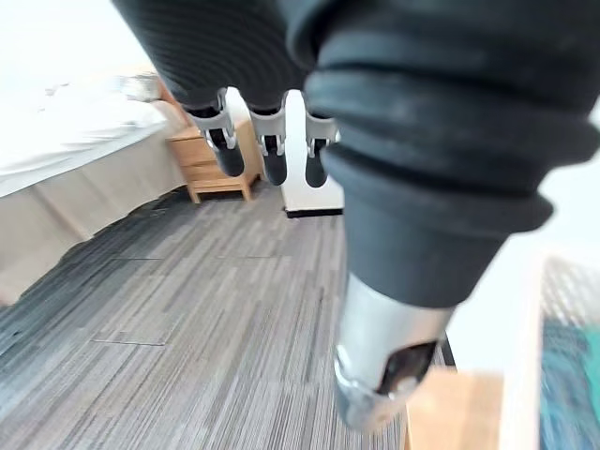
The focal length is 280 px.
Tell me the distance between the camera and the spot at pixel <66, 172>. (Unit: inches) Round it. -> 45 inches.
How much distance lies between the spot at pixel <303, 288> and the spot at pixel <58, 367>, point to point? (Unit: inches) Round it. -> 34 inches.
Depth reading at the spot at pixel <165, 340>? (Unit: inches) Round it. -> 38 inches.
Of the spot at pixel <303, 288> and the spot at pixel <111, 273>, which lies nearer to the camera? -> The spot at pixel <303, 288>.
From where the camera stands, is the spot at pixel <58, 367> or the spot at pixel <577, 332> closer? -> The spot at pixel <577, 332>.
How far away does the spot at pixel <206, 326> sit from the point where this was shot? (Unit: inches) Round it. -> 40 inches.
